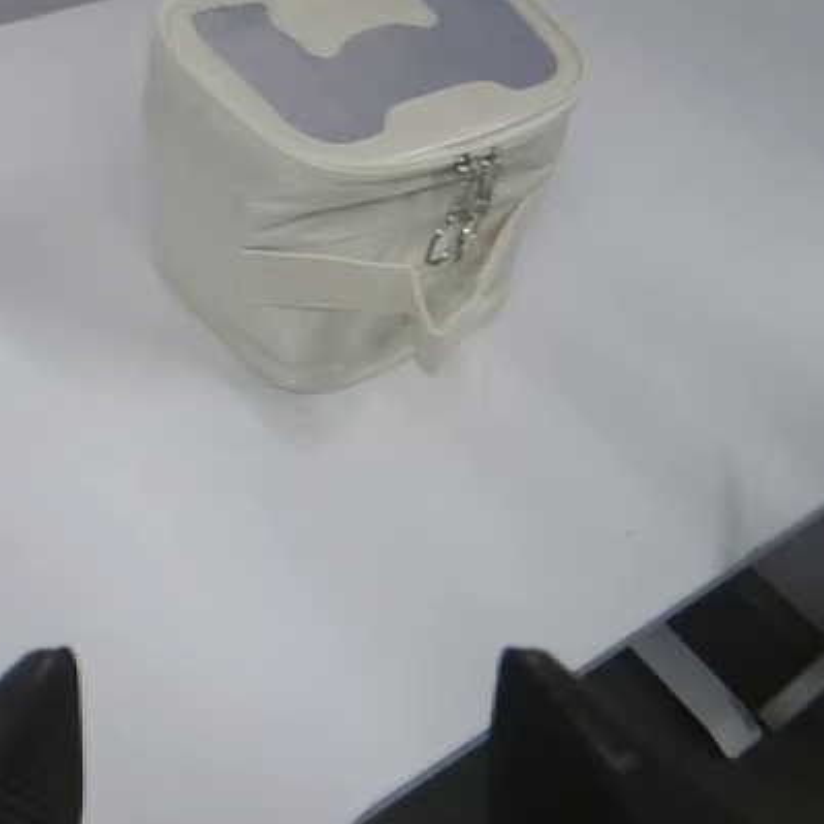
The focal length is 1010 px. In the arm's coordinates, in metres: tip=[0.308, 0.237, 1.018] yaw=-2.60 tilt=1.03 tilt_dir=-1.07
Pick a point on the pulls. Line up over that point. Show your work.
Pulls: pixel (459, 211)
Spot straight below the gripper: below the picture
Error right in the picture ≈ 0.091 m
Error up in the picture ≈ 0.298 m
Picture right, in the arm's axes = (cos(yaw), sin(yaw)) = (cos(-2.60), sin(-2.60)) = (-0.857, -0.516)
Picture up, in the arm's axes = (-sin(yaw), cos(yaw)) = (0.516, -0.857)
Move = error right * picture right + error up * picture up = 0.091 * (-0.857, -0.516) + 0.298 * (0.516, -0.857) = (0.076, -0.302) m
New position = tip + move = (0.308, 0.237) + (0.076, -0.302) = (0.384, -0.065) m
Distance to move = sqrt(0.076^2 + (-0.302)^2) = 0.311 m
Lined up before moving (within 0.02 m)? 0.311 >= 0.02, so no
